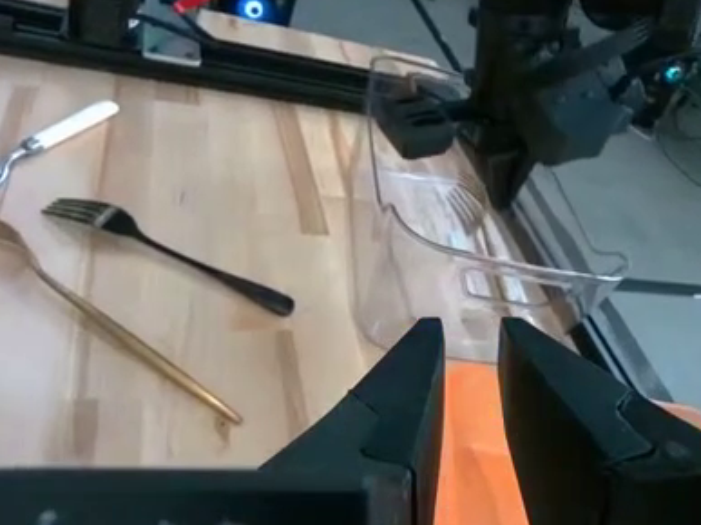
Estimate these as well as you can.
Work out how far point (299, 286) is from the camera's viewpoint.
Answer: About 17.0 inches.
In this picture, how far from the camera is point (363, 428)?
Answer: 2.6 inches, roughly.
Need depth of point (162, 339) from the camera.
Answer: Maybe 14.6 inches.
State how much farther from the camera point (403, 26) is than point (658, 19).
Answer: Depth difference is 120.4 inches.
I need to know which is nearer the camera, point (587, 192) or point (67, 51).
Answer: Point (67, 51) is closer to the camera.
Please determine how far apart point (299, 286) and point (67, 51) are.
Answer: Approximately 12.9 inches.
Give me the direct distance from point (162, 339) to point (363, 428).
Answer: Around 12.8 inches.
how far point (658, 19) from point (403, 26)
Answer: It comes to 130.1 inches.
